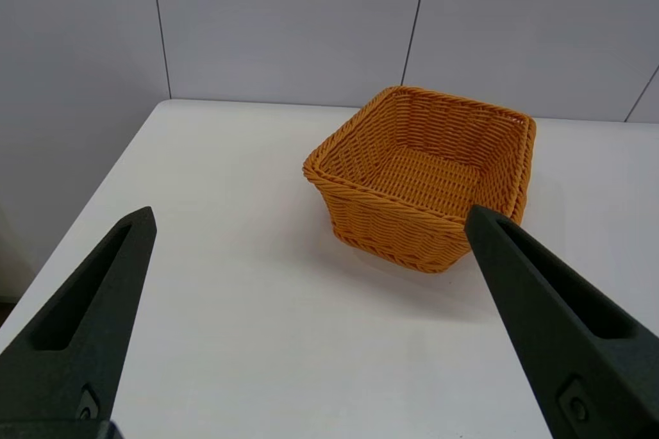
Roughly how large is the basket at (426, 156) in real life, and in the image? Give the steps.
Actual size ~ 20.4 cm
Opposite edges: (311, 152), (524, 204)
Size in pixels = sqrt((524 - 311)**2 + (204 - 152)**2) = 219 px
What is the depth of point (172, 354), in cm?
32.7
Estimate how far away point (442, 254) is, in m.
0.386
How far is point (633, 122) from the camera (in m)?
0.735
